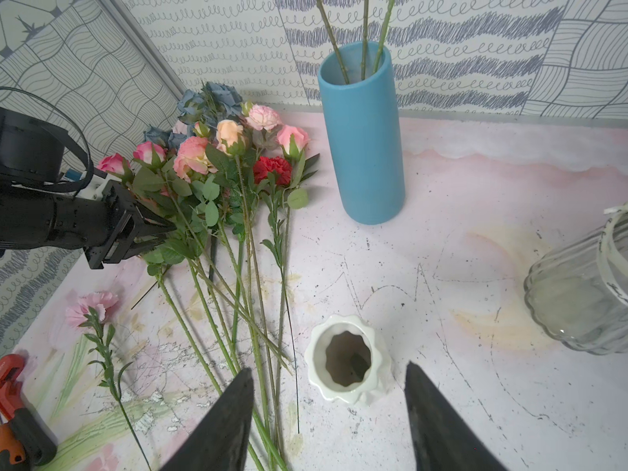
At what distance from the camera does the surface at (x=582, y=158) appear? Round it.
Answer: about 36 cm
Need the farther of the surface at (x=218, y=379) and the red carnation @ (x=273, y=169) from the camera.
Answer: the red carnation @ (x=273, y=169)
Compute the depth of the surface at (x=599, y=94) in camera coordinates. Round it.
Answer: about 37 cm
Judge whether the surface at (x=536, y=24) lies more than 70 cm away from the camera. True or false?
Answer: false
Estimate how far from the lens the surface at (x=434, y=328) is. Round it.
Answer: about 32 cm
the camera and the surface at (x=392, y=38) less than 56 cm apart? True or false?
Answer: true
